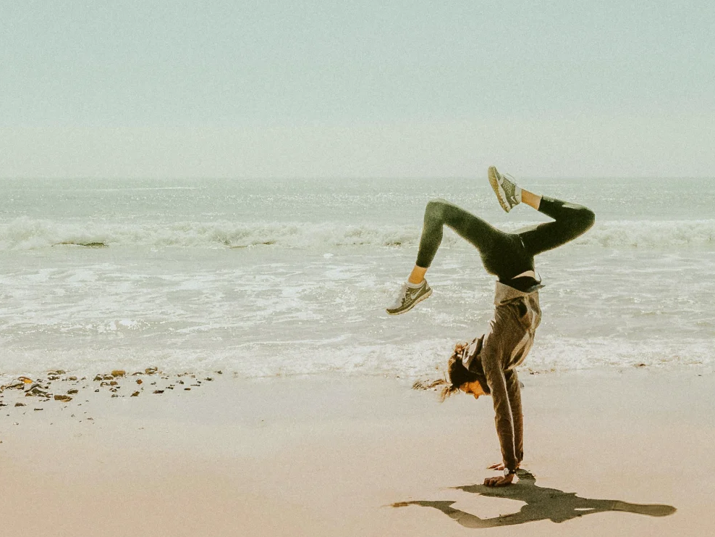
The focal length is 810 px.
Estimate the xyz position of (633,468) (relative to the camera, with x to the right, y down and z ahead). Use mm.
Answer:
(1734, 1246, 4933)

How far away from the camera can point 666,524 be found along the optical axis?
12.8ft

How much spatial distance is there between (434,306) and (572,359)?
476 cm

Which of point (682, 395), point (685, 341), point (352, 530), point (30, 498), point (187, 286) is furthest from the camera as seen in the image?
point (187, 286)

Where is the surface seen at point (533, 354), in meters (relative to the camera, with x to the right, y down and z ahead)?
(2.08, 1.00, 9.29)

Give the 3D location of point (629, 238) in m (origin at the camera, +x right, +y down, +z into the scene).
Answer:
(8.97, -0.97, 25.56)

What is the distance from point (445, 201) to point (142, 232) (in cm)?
2565

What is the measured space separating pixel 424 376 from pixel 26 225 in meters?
25.8

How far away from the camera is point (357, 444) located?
5805 millimetres

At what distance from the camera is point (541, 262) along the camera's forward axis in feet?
66.9

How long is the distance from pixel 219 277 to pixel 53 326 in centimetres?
588

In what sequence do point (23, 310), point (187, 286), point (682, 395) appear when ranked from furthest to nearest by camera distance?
1. point (187, 286)
2. point (23, 310)
3. point (682, 395)

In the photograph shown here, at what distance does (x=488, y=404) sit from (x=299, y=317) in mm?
5716

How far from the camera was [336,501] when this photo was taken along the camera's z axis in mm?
4555

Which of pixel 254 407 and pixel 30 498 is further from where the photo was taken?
pixel 254 407

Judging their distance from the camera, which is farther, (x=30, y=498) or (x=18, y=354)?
(x=18, y=354)

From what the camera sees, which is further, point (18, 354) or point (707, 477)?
point (18, 354)

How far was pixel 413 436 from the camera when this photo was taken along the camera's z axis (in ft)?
19.7

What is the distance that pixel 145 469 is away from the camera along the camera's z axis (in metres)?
5.42

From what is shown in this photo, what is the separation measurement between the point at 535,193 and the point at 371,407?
3143 mm

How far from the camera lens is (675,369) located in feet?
26.6

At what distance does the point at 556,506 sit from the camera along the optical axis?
4.31 meters

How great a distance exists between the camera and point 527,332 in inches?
187
